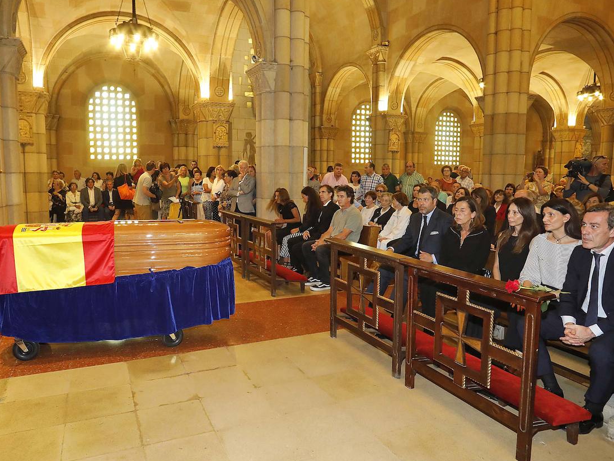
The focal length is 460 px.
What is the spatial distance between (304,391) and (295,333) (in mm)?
1222

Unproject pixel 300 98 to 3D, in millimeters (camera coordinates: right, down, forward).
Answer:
(-131, -2450, 8664)

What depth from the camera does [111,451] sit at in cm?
263

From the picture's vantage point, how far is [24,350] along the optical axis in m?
3.81

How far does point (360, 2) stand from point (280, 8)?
7.18m

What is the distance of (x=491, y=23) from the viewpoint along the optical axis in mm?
11152

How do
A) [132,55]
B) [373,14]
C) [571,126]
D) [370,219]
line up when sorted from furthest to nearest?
[571,126]
[373,14]
[132,55]
[370,219]

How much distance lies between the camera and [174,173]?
10.1 m

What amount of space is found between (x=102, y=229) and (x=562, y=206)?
11.9ft

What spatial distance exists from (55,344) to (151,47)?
9.33 m

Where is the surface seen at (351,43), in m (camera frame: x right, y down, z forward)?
(1.48, -6.29, 15.71)

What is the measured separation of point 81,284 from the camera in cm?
373

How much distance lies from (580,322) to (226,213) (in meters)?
5.16

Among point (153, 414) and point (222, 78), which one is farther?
point (222, 78)

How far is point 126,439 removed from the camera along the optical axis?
2741 millimetres

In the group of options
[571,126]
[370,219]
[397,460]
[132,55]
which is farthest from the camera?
[571,126]

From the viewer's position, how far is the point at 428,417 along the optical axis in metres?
3.10

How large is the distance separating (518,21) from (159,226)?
10.4 metres

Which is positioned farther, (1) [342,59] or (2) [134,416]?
(1) [342,59]

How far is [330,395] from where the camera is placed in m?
3.36

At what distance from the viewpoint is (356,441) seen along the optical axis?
2.79m

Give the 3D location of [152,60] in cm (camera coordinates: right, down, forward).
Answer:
(-595, -652, 1769)

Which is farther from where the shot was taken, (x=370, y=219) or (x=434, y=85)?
(x=434, y=85)
